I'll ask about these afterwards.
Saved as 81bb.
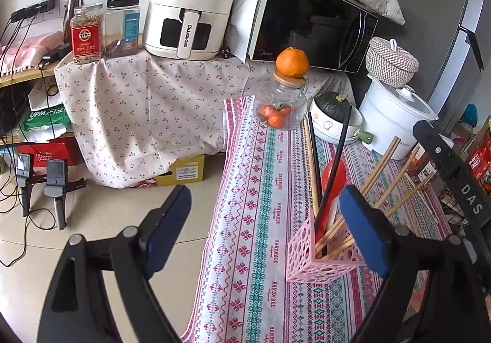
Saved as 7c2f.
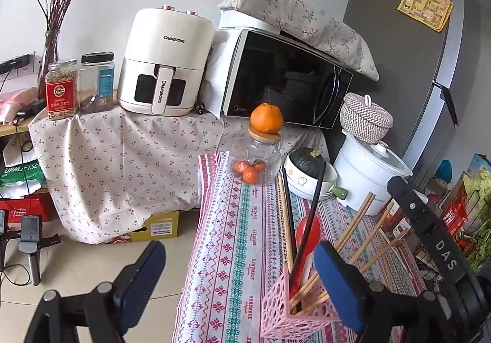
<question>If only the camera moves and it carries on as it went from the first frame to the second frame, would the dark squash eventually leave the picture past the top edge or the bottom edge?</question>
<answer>the bottom edge</answer>
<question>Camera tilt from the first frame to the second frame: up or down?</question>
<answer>up</answer>
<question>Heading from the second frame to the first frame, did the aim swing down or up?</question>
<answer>down</answer>
